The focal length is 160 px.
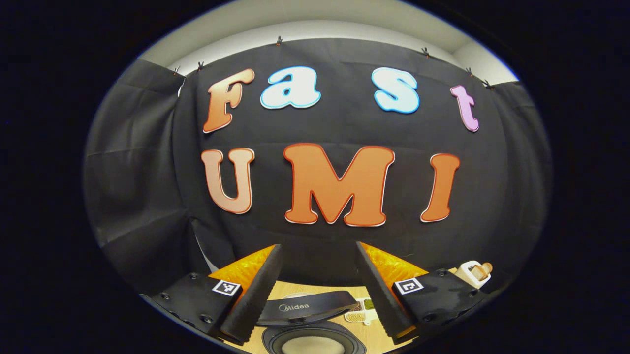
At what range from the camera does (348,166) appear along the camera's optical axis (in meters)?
0.514

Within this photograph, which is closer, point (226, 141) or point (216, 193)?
point (226, 141)

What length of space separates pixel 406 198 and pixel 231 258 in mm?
1045

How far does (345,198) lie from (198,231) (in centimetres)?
87.2

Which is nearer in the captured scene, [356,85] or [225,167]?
[356,85]

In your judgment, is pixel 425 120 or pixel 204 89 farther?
pixel 204 89

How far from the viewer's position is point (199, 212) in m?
0.693

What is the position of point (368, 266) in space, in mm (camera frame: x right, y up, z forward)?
(43, -80, 104)

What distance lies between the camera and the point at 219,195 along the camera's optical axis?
63.2 cm

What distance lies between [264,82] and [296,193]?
0.547m

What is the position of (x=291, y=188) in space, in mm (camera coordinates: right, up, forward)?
(-84, -34, 558)

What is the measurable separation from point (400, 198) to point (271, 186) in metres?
0.476

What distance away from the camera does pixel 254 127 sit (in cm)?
55.1

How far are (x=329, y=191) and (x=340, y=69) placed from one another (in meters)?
0.551

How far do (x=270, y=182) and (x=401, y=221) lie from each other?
52.3 centimetres

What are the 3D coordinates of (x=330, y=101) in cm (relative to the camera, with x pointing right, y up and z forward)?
(5.6, 32.1, 50.2)

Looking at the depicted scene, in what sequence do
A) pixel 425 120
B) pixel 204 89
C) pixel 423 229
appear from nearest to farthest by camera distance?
pixel 425 120
pixel 423 229
pixel 204 89

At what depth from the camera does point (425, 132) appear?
1.500ft

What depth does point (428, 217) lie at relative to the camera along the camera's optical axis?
0.491 meters

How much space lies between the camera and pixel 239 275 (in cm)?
8.5

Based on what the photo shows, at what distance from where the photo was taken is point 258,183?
57.7cm

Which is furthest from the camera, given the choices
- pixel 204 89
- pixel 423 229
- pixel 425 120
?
pixel 204 89

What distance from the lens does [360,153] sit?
501 millimetres
